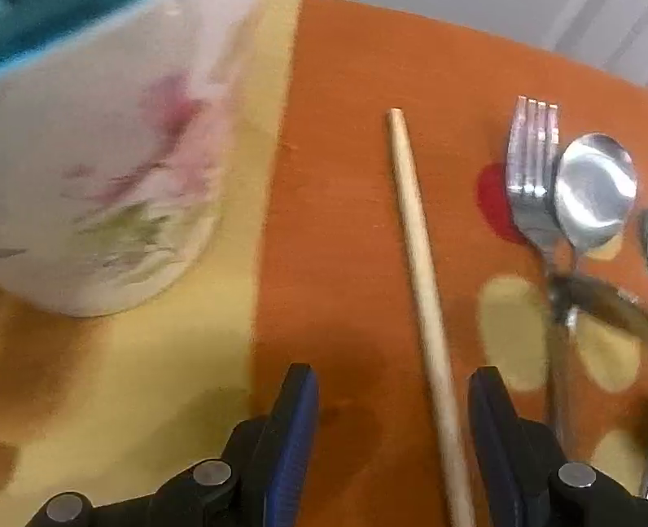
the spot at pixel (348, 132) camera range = 18.8 centimeters
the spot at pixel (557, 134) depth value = 18.8 centimeters
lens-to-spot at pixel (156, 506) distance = 7.2 centimeters
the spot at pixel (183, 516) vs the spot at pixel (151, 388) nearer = The spot at pixel (183, 516)
